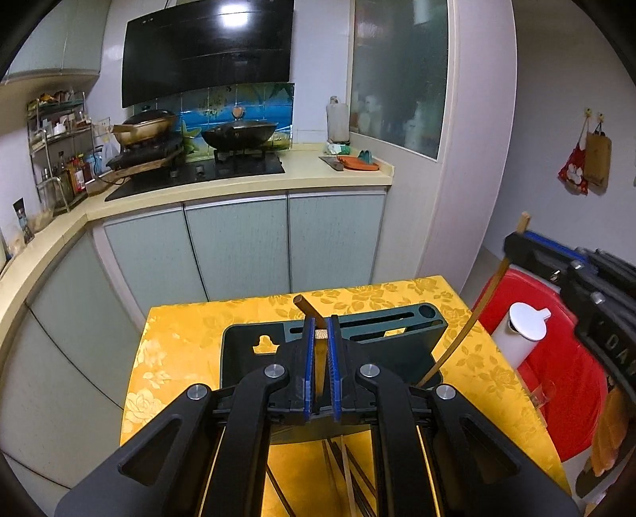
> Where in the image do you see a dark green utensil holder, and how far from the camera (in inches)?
(401,353), 8.8 inches
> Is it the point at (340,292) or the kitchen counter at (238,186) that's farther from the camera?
the kitchen counter at (238,186)
